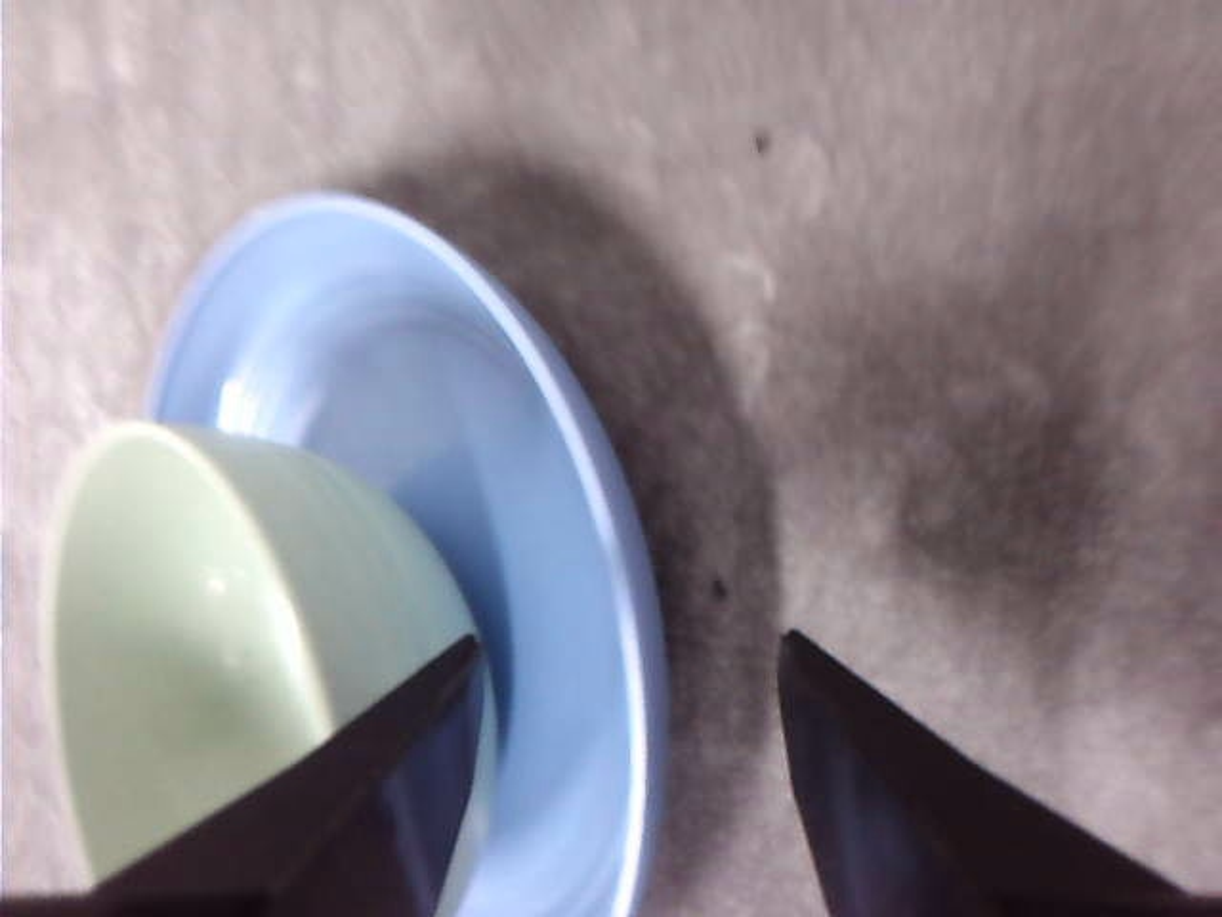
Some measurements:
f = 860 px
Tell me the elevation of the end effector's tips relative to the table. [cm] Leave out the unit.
3.9

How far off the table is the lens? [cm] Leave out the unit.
13.2

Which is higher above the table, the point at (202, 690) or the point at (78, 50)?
point at (202, 690)

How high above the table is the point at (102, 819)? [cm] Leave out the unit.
5.9

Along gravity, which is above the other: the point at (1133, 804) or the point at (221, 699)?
point at (221, 699)

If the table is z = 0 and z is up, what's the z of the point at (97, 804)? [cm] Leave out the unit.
5.9

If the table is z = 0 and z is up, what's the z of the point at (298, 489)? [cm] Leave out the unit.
5.0

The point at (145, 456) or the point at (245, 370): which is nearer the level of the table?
point at (245, 370)

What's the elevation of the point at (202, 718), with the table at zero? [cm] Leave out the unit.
3.6

